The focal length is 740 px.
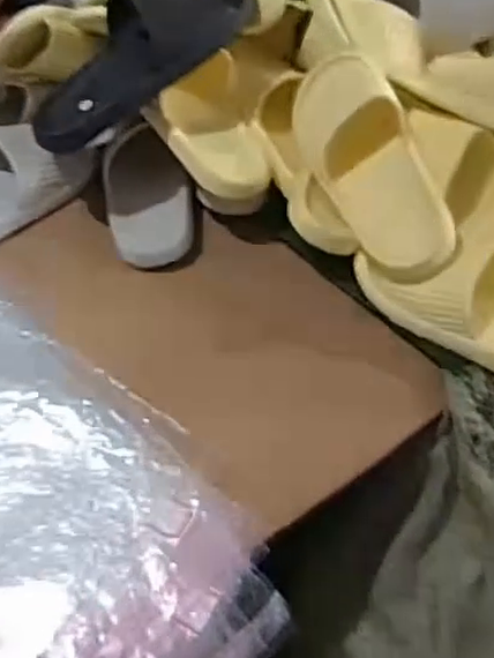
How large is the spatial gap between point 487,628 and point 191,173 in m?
0.517

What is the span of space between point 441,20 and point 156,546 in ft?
2.348

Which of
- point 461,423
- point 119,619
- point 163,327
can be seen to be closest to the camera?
point 119,619

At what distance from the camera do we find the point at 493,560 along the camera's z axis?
0.680 meters

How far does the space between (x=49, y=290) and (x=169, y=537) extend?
15.39 inches

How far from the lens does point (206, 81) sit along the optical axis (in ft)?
2.618

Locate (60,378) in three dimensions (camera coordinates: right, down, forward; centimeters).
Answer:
(-15.6, 4.1, 61.5)

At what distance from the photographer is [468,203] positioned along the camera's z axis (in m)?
0.748

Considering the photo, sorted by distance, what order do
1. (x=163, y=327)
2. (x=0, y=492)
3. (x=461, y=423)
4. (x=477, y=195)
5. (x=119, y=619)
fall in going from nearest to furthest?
(x=119, y=619) < (x=0, y=492) < (x=461, y=423) < (x=477, y=195) < (x=163, y=327)

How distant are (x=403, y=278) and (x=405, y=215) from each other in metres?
0.060

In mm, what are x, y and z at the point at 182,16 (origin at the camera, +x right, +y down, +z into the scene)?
(-64, -313, 717)

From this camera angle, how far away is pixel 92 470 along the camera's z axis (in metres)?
0.574

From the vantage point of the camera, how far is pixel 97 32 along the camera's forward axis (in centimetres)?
85.6

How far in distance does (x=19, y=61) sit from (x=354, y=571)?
0.685 meters

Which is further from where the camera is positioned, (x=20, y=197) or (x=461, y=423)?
(x=20, y=197)

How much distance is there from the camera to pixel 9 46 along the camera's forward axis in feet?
2.823

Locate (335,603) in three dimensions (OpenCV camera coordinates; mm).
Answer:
(78, 243, 688)

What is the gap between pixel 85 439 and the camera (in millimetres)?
589

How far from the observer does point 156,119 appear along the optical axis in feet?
2.511

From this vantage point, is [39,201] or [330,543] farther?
[39,201]

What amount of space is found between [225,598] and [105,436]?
0.151 meters

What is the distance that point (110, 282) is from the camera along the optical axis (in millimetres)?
853
